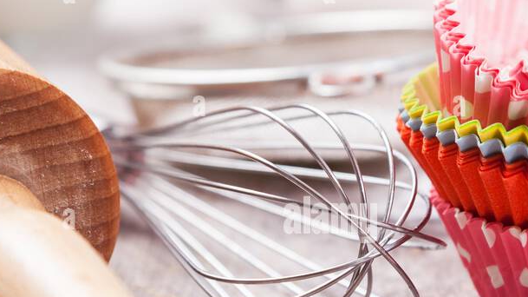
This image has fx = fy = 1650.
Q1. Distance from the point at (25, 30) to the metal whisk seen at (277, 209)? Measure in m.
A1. 0.164m.

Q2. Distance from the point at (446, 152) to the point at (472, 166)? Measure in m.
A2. 0.006m.

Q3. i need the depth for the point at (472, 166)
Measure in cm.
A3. 30.2cm.

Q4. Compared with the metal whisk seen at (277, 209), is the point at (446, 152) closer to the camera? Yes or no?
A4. Yes.

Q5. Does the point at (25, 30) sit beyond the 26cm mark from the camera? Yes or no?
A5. Yes.

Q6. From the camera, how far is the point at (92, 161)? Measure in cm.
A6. 31.2cm.

